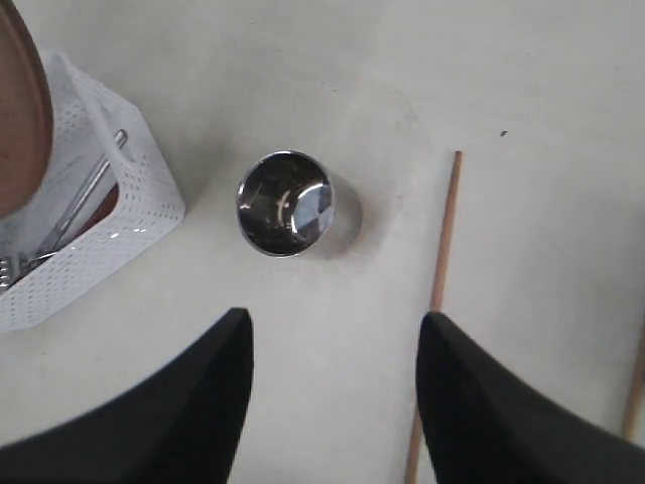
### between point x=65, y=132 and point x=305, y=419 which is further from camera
Point x=65, y=132

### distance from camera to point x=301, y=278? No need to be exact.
38cm

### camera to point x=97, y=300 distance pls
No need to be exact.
44cm

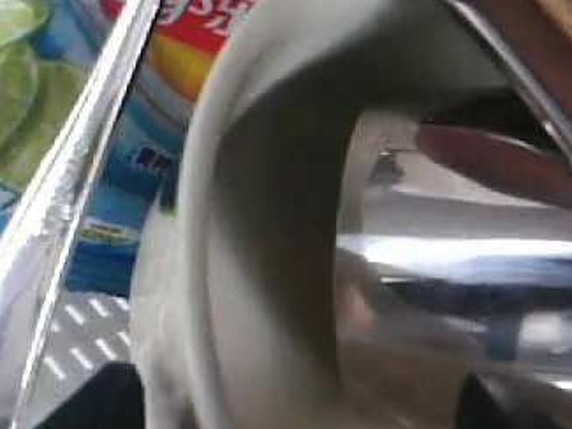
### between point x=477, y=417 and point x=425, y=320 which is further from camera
Point x=425, y=320

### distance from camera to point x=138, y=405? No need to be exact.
11cm

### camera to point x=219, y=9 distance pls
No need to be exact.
16cm

